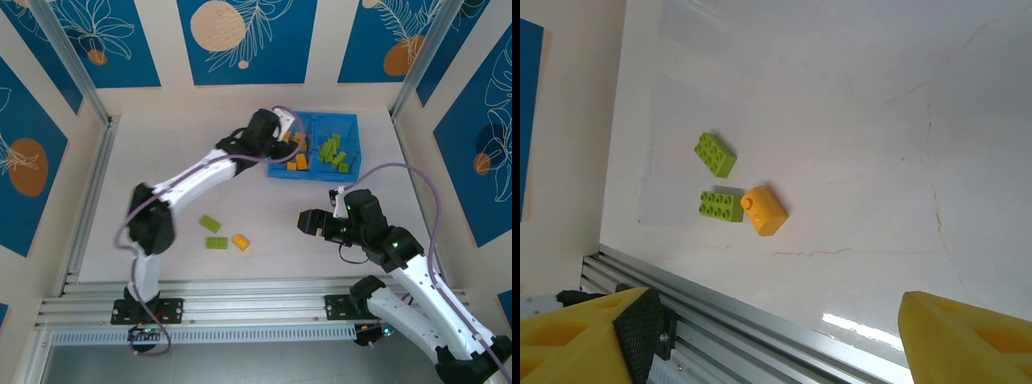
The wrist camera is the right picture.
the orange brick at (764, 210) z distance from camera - 0.33m
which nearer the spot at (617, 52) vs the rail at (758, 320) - the rail at (758, 320)
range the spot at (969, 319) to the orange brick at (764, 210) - 0.26m
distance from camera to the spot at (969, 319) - 0.07m
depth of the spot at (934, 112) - 0.25m
